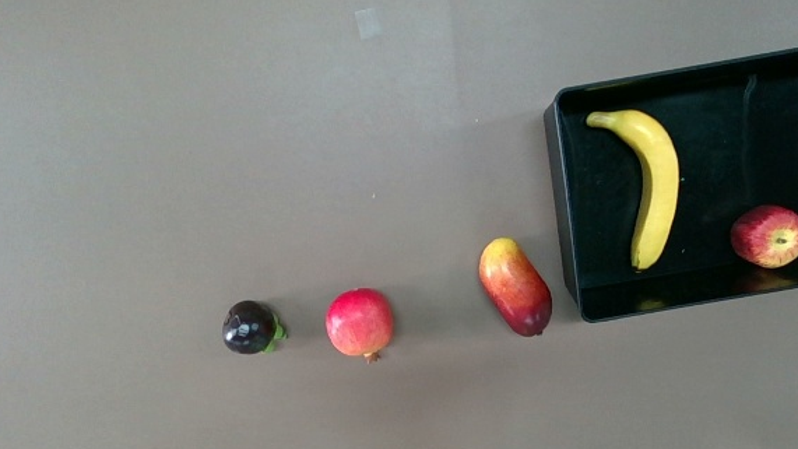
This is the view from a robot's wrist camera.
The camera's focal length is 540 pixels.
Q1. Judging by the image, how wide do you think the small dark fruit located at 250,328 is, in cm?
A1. Something like 6.1 cm.

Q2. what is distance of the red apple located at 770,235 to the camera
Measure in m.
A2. About 0.592 m from the camera.

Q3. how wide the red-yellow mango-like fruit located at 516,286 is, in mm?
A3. Something like 60 mm.

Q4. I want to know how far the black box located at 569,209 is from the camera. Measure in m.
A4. Depth: 0.554 m.

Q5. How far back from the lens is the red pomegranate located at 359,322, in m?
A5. That's 0.606 m.

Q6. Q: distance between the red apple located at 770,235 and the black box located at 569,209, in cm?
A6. Looks like 23.7 cm.

